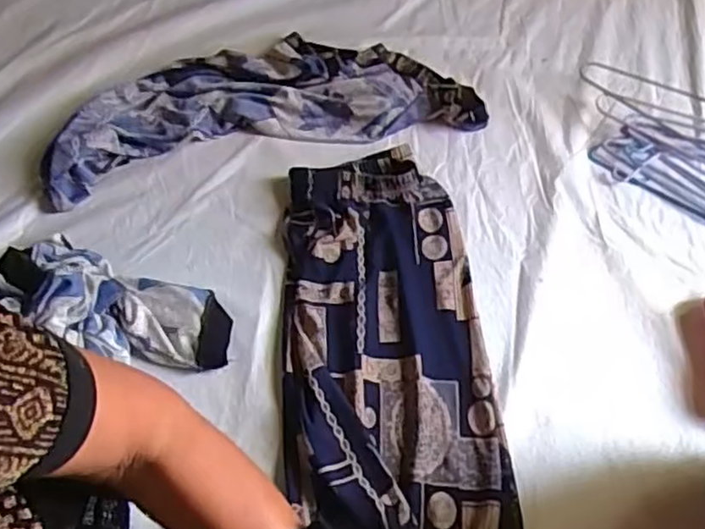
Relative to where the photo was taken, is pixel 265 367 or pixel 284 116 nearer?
pixel 265 367

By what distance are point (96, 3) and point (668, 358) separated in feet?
2.80

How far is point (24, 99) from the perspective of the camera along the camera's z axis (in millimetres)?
839

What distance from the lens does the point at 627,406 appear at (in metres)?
0.69

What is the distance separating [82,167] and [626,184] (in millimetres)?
643

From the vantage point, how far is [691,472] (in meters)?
0.64

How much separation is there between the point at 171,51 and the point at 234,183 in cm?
21.8

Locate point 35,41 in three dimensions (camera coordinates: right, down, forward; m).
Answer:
(-0.414, -0.291, 0.883)

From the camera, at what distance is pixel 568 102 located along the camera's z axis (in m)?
0.87

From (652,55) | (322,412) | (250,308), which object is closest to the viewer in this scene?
(322,412)

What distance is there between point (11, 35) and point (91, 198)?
0.30 metres

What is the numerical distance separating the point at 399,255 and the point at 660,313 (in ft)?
0.95

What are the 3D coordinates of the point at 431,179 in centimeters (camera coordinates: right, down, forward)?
(9.2, -10.0, 79.3)

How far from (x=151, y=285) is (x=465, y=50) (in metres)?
0.53

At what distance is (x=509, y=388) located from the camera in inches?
27.21

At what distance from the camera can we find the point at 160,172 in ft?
2.65

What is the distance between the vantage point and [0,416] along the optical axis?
0.30m

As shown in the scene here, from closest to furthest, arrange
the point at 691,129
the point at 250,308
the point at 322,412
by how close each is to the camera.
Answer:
the point at 322,412, the point at 250,308, the point at 691,129

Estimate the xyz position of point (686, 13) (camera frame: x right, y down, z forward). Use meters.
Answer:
(0.477, -0.358, 0.969)

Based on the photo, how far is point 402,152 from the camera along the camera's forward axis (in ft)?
2.65

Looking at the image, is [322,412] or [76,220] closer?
[322,412]

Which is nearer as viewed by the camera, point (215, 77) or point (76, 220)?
point (76, 220)

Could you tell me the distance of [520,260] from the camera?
76.4cm
